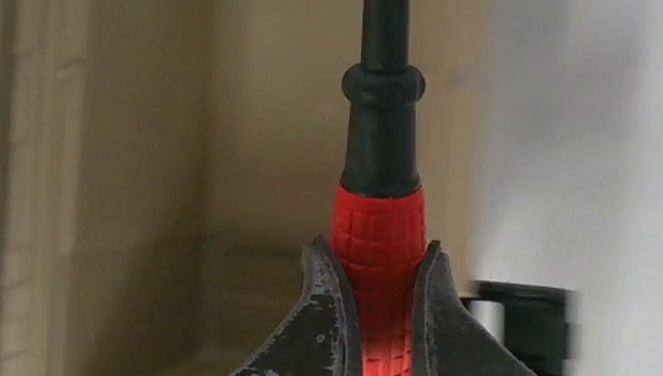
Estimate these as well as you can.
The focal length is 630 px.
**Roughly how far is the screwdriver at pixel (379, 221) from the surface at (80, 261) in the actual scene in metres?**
0.312 m

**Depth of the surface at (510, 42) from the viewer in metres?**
0.444 m

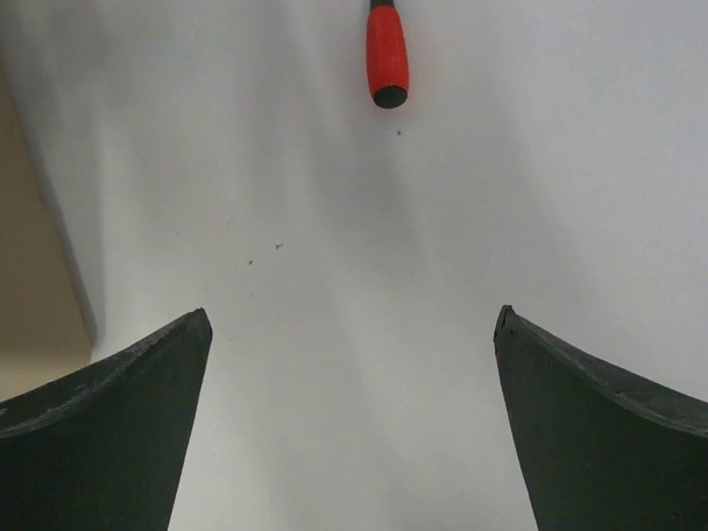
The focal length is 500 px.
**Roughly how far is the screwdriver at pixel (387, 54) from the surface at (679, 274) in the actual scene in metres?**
0.179 m

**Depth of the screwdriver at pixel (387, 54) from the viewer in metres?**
0.262 m

